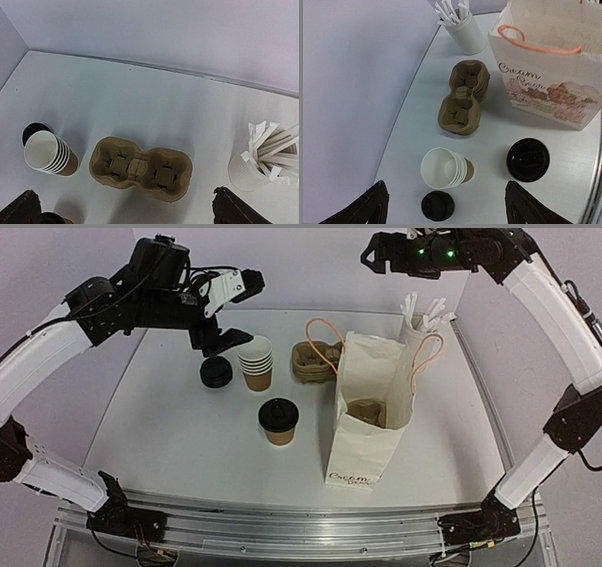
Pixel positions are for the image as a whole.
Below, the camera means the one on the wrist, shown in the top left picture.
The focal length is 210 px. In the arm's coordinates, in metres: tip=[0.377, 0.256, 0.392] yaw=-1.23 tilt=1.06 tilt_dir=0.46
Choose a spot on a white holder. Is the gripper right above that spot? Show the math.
White holder: at (247, 172)
Going straight down, the gripper lands at: (162, 216)
Offset right in the picture: about 0.172 m
Offset up in the picture: about 0.056 m
Picture right, in the arm's axes = (cos(yaw), sin(yaw)) = (cos(-1.23), sin(-1.23)) = (0.334, -0.942)
Picture up, in the arm's axes = (-sin(yaw), cos(yaw)) = (0.942, 0.334)
Move = offset right * picture right + offset up * picture up = 0.172 * (0.334, -0.942) + 0.056 * (0.942, 0.334) = (0.110, -0.143) m
New position = tip + move = (0.377, 0.256) + (0.110, -0.143) = (0.487, 0.113) m
Distance to move = sqrt(0.110^2 + (-0.143)^2) = 0.180 m
Lined up (within 0.02 m)? 0.180 >= 0.02, so no
